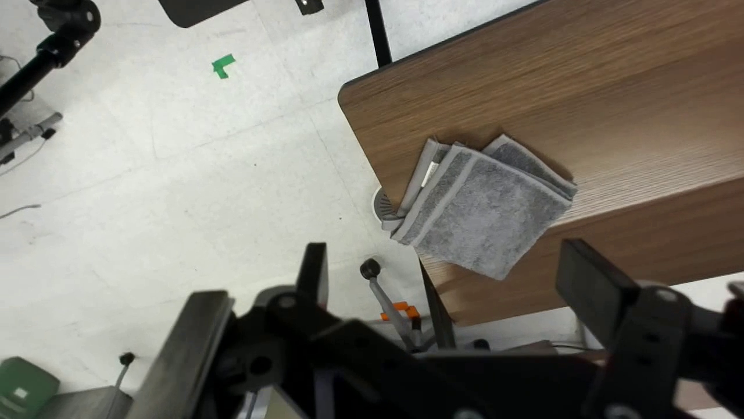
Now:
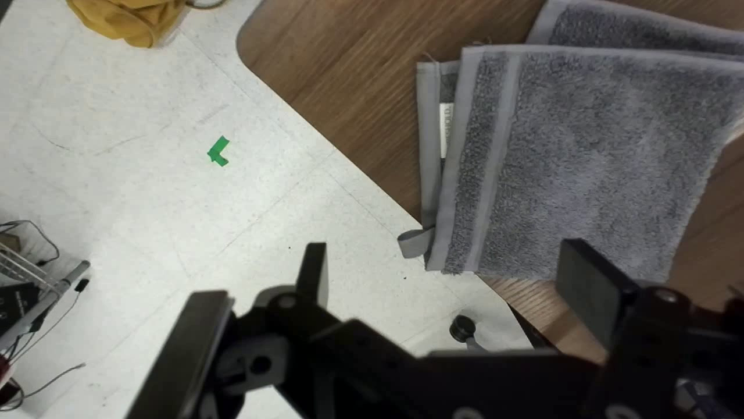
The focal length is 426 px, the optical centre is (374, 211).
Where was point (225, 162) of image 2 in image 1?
[225, 76]
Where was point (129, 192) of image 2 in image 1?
[125, 68]
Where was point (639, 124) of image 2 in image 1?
[517, 205]
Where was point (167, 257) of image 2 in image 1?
[141, 136]
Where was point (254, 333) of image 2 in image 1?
on the gripper
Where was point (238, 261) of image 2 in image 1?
[206, 161]
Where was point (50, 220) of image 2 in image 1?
hidden
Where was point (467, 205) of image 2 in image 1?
[424, 213]
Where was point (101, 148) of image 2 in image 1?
[112, 20]
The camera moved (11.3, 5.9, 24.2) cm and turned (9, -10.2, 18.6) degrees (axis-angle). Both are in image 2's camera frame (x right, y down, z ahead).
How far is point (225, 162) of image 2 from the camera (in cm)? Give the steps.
Match in image 1: (225, 76)
Lens distortion: small
Without the rotation = (225, 76) rotated by (-9, 10.2, -18.6) degrees = (286, 189)
Disparity in x = 286 - 225 = 61 px
Pixels from centre = 286 - 374 = -88 px
Depth = (focal length * move right - pixels from centre * move ahead) / disparity = (426 * 11.3 - (-88) * 24.2) / 61 = (4813.8 - (-2129.6)) / 61 = 6943.4 / 61 = 113.8 cm
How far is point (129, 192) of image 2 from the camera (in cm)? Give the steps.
Match in image 1: (125, 68)
Lens distortion: small
Without the rotation = (125, 68) rotated by (-9, 10.2, -18.6) degrees = (204, 212)
Disparity in x = 204 - 129 = 75 px
Pixels from centre = 204 - 374 = -170 px
Depth = (focal length * move right - pixels from centre * move ahead) / disparity = (426 * 11.3 - (-170) * 24.2) / 75 = (4813.8 - (-4114)) / 75 = 8927.8 / 75 = 119.0 cm
